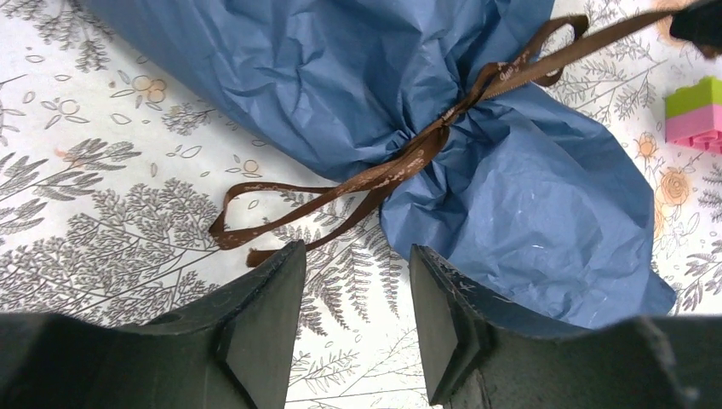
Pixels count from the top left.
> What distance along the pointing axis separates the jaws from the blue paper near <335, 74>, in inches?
I'd say 2.7 inches.
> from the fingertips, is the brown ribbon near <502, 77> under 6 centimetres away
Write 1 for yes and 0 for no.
0
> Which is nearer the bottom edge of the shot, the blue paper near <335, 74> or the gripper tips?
The gripper tips are closer to the bottom edge than the blue paper near <335, 74>.
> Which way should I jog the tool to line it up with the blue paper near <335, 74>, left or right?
I'd say left.
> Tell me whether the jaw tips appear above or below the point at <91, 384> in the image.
In the image, the jaw tips are above the point at <91, 384>.
